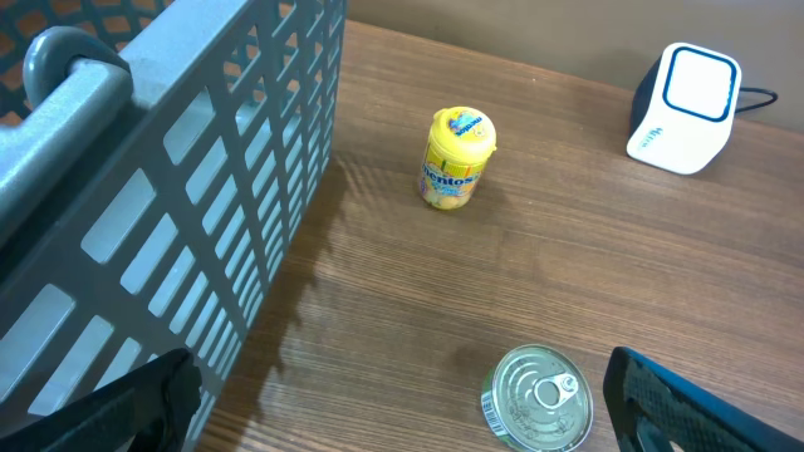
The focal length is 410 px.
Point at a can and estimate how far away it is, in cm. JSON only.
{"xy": [537, 393], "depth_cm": 29.6}
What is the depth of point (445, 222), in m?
0.40
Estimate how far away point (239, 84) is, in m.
0.15
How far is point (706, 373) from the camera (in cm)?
35.1
